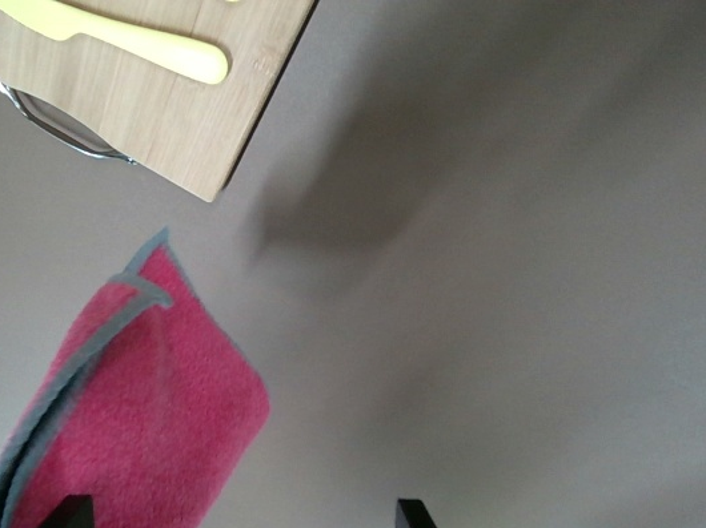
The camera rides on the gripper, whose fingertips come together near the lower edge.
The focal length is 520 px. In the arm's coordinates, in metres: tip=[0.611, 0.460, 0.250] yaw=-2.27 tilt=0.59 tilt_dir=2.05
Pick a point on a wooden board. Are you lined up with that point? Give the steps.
Wooden board: pixel (183, 127)
Spot straight below the gripper: (351, 192)
Offset right in the picture ≈ -0.112 m
Offset up in the picture ≈ 0.042 m
Picture right, in the arm's axes = (cos(yaw), sin(yaw)) = (cos(-2.27), sin(-2.27)) = (-0.644, -0.765)
Picture up, in the arm's axes = (-sin(yaw), cos(yaw)) = (0.765, -0.644)
Move = offset right × picture right + offset up × picture up = -0.112 × (-0.644, -0.765) + 0.042 × (0.765, -0.644) = (0.104, 0.059) m
Target = tip + move = (0.611, 0.460) + (0.104, 0.059) = (0.715, 0.519) m
Length of the move = √(0.104² + 0.059²) = 0.120 m
Lined up (within 0.02 m)? 0.120 ≥ 0.02, so no
